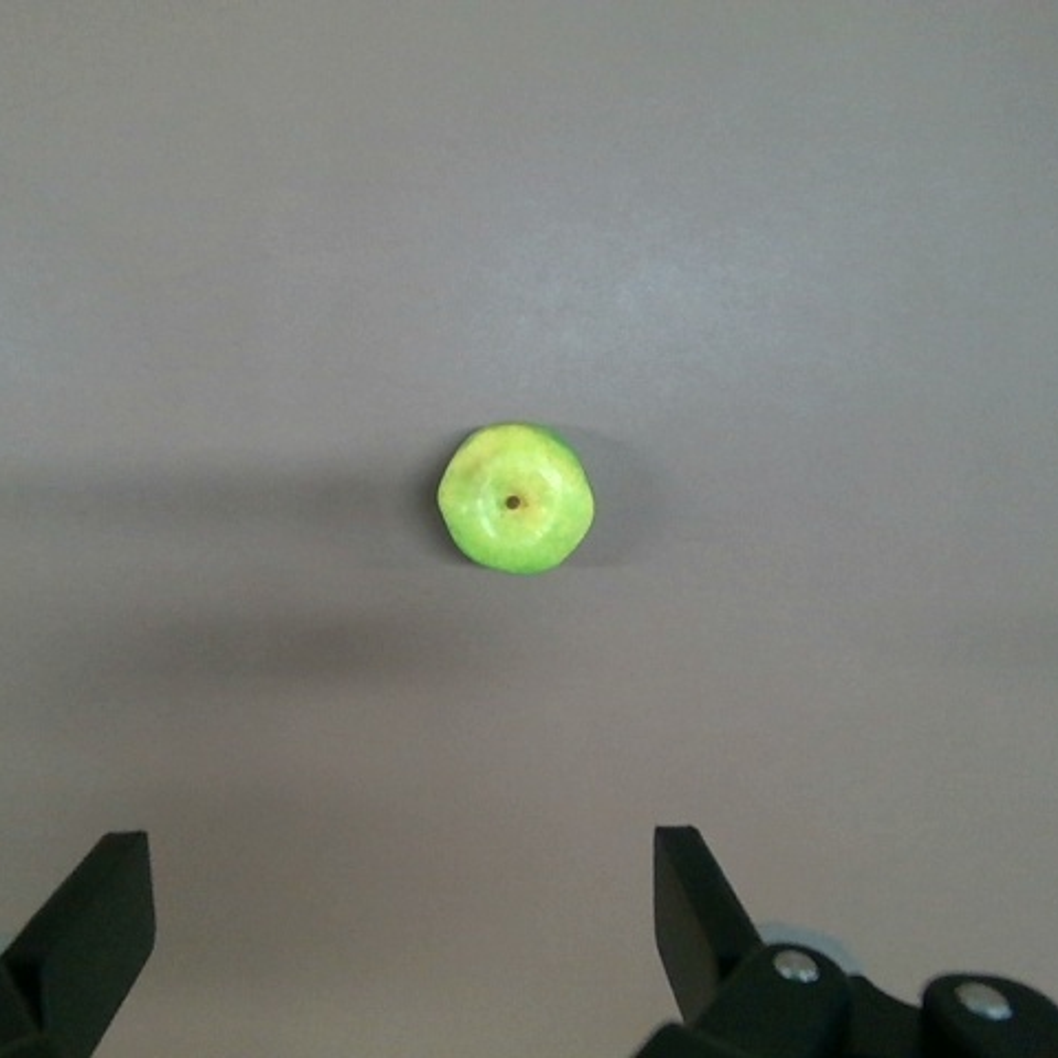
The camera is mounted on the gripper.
How wide is the apple, so I know how far to open the claw?
1) 4.1 cm
2) 2.2 cm
3) 7.6 cm
-> 3
What's the camera's distance to the apple?
1) 75.8 cm
2) 41.4 cm
-> 2
